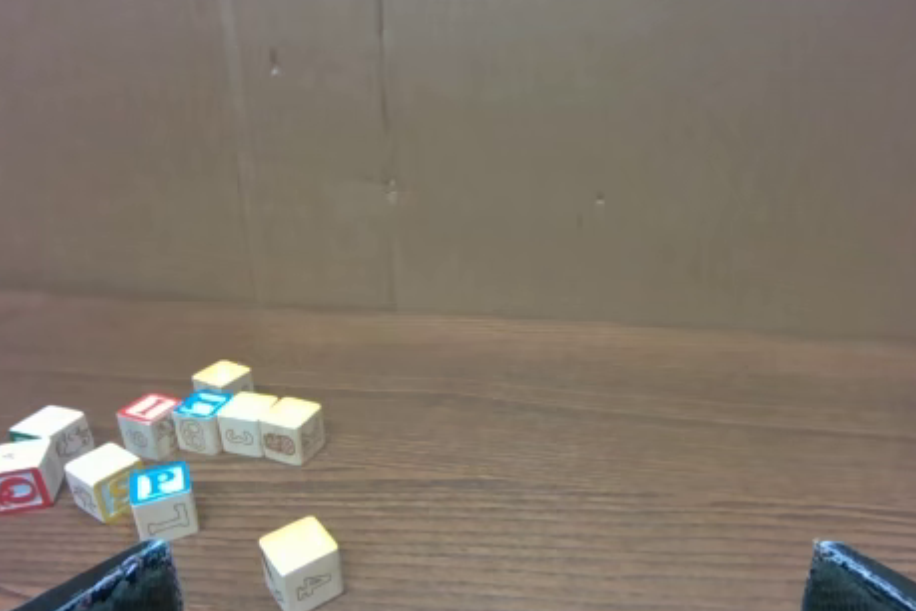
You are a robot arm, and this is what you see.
Along the tool's pointing axis, how far past the tip is the blue-bordered block at [202, 404] in millimetres? A rough figure will do. Number only.
Answer:
298
How far ahead, along the approach direction, is the pale block at [290, 422] from the gripper fingers in millimetres? A rough figure will do. Number only.
Answer:
279
In this picture, the blue-bordered block at [202, 404] is left of the gripper or right?
Answer:
left
what sideways move puts the gripper in line with the pale block at [290, 422] in millimetres? A rough figure will do. Number only. Count left as positive.
Answer:
127
